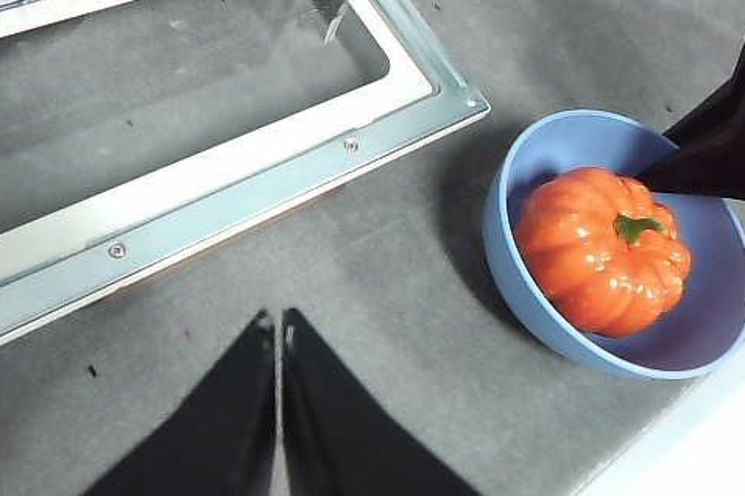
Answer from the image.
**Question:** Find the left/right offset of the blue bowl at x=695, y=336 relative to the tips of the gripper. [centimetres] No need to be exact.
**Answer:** 20cm to the right to line up with the blue bowl.

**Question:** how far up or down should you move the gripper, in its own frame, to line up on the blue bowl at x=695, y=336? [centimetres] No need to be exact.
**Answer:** The up/down offset of the blue bowl at x=695, y=336 from the tool axis, in the end effector's frame, is 13cm down.

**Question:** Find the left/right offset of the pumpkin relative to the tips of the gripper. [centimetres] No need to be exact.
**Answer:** 15cm to the right to line up with the pumpkin.

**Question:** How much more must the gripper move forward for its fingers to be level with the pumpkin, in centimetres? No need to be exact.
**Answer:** About 19cm along the axis.

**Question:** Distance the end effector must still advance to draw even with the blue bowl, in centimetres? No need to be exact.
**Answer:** 19cm ahead.

